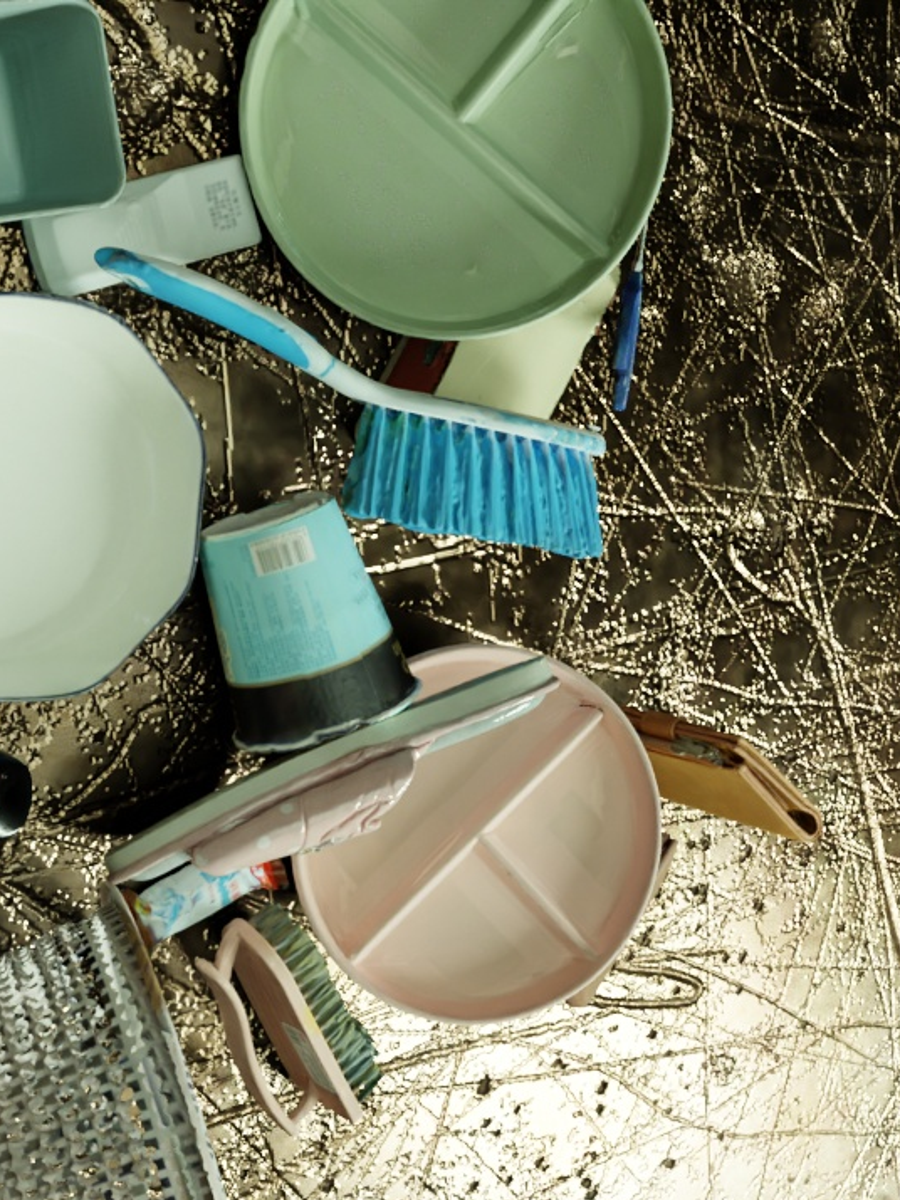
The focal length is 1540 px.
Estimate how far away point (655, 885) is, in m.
0.994
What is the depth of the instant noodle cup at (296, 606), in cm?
84.6
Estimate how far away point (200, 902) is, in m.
0.871
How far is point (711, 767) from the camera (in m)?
0.980
